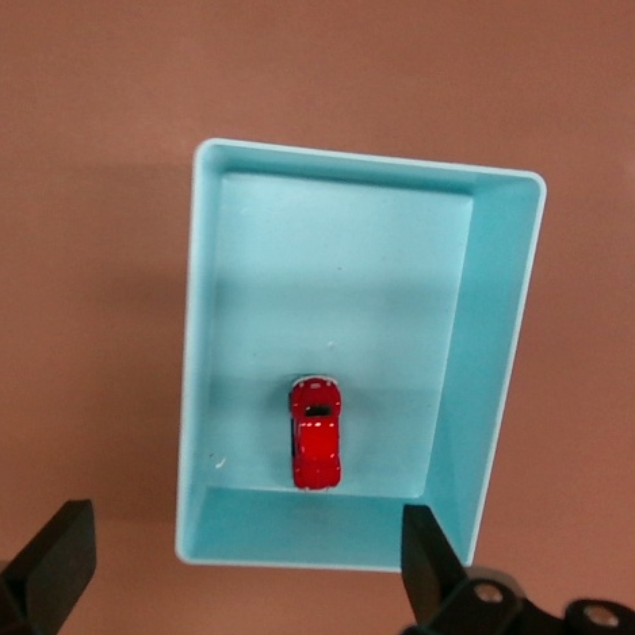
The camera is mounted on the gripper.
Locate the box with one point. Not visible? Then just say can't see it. x=488, y=352
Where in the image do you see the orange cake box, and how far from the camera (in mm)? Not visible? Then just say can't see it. can't see it
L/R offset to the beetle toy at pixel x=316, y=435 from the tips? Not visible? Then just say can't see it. 38 millimeters to the right
